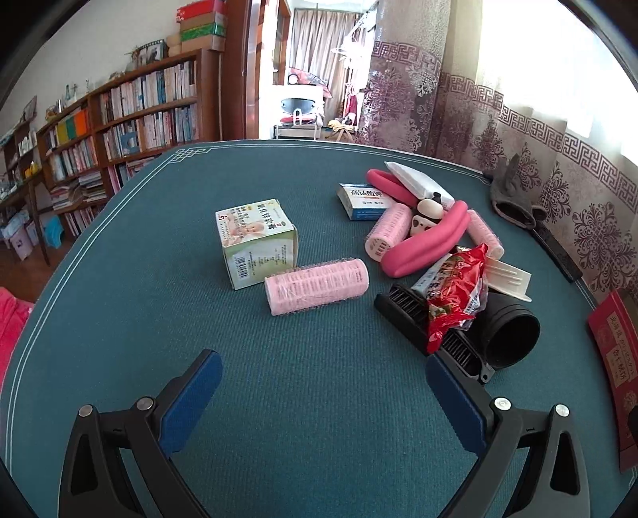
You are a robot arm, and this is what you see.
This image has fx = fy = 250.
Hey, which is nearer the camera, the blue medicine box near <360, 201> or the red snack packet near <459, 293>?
the red snack packet
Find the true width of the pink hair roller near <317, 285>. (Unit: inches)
1.1 inches
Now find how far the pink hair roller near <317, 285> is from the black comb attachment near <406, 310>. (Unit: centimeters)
6.6 centimeters
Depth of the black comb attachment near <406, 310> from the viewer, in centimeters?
16.8 centimeters
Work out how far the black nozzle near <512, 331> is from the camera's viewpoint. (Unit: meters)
0.144 meters
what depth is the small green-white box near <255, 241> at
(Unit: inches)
6.1 inches
